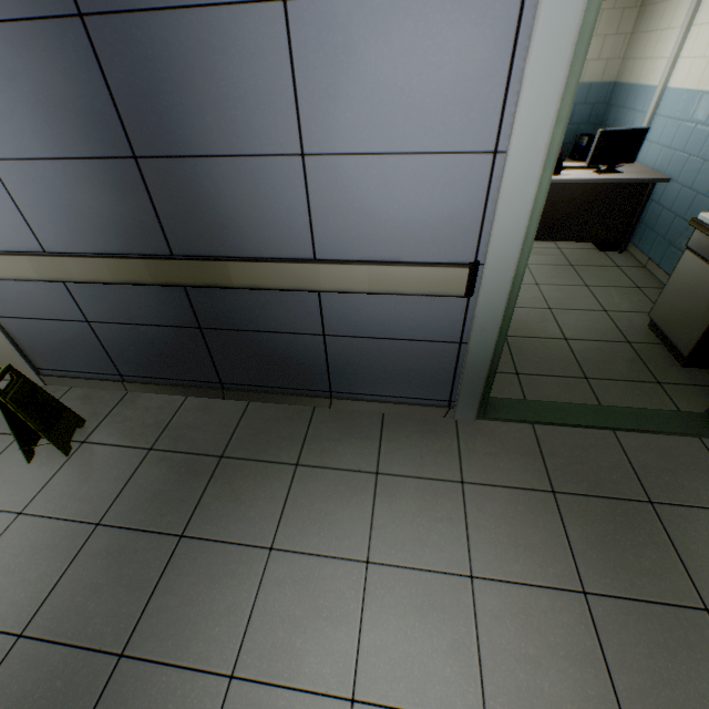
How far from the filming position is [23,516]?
202cm

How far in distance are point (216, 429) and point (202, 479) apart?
38 cm

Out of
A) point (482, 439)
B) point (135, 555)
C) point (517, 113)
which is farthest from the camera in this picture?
point (482, 439)

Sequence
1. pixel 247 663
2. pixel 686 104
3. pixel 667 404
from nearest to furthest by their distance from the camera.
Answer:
pixel 247 663 → pixel 667 404 → pixel 686 104

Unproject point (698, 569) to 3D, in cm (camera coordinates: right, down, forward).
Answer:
(163, 102, 168)

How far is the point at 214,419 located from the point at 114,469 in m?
0.65

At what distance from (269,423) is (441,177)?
1.84 meters

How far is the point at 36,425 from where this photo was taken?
7.11 ft

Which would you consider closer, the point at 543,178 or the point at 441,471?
the point at 543,178

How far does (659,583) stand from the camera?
1.64 m

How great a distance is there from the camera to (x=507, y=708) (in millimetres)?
1347

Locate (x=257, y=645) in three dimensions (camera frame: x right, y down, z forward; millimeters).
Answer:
(-417, 1250, 1524)

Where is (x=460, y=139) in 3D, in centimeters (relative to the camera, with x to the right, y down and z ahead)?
(43, -88, 144)

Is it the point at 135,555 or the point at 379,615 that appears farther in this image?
the point at 135,555

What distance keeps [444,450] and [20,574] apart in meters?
2.35

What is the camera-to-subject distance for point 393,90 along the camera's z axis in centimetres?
137

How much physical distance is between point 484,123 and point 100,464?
282cm

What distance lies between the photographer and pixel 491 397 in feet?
8.38

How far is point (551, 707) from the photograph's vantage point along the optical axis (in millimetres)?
1345

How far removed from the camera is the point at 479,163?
1.49 m

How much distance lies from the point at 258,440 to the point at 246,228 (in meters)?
1.34

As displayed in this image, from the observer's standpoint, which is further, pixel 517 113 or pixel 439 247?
pixel 439 247

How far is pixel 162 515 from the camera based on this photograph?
199 cm
